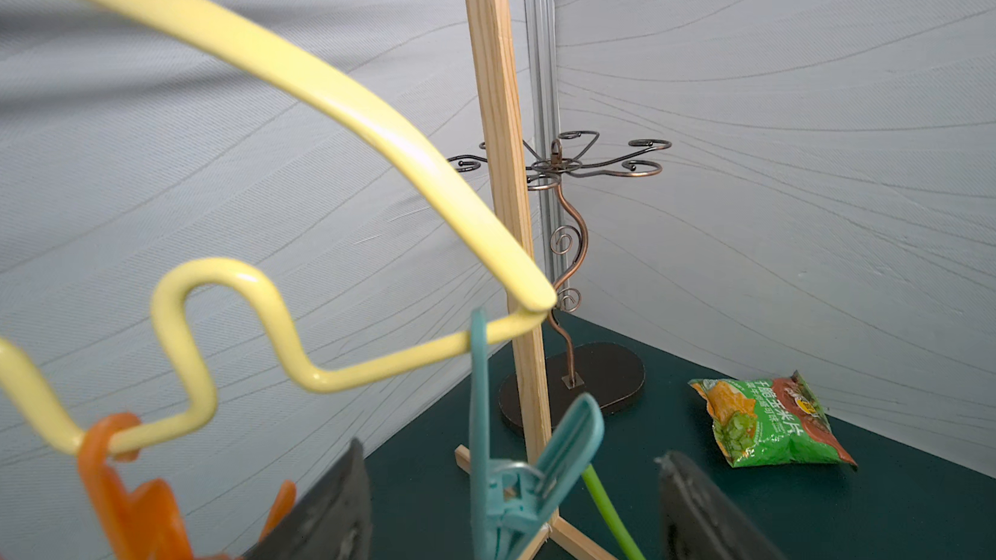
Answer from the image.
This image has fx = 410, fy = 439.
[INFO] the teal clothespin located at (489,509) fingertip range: 0.6 in.
